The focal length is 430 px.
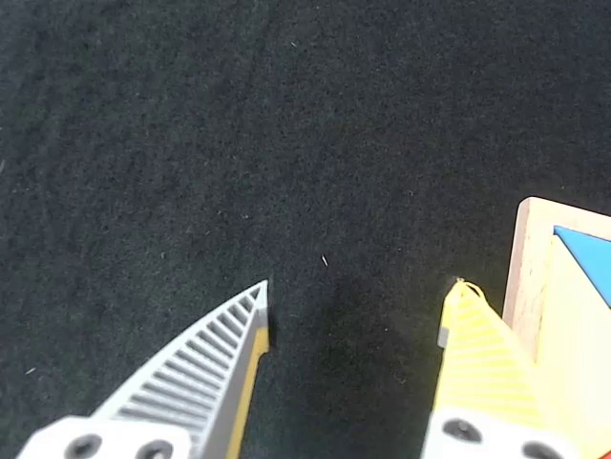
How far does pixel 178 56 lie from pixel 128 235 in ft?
0.27

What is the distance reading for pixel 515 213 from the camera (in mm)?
175

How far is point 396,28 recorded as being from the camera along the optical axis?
0.648ft

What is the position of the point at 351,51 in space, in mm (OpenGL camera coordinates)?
(25, 77, -194)

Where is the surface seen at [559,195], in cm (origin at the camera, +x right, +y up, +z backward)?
(10.8, 1.2, -17.8)

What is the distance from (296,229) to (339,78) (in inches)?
2.77

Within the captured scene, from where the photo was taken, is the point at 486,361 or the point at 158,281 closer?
the point at 486,361

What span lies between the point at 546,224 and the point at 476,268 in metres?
0.03

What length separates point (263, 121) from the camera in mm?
183

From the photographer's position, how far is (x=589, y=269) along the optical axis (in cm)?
16.6

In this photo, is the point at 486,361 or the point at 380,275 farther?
the point at 380,275

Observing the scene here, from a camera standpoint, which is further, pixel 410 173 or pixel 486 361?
pixel 410 173

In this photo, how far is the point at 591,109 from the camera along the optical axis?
189mm

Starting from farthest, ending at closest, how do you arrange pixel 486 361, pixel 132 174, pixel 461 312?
pixel 132 174 → pixel 461 312 → pixel 486 361

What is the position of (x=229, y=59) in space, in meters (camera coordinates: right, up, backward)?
(-0.029, 0.072, -0.191)

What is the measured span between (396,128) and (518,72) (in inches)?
2.46

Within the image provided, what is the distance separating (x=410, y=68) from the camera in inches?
7.56

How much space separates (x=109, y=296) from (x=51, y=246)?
0.03 metres

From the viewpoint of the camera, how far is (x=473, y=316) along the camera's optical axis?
0.12 m

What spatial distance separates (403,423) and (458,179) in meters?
0.10

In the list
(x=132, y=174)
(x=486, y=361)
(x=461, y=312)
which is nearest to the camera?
(x=486, y=361)

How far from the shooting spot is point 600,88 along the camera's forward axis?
0.630 ft

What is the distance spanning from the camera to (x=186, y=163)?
0.580 feet
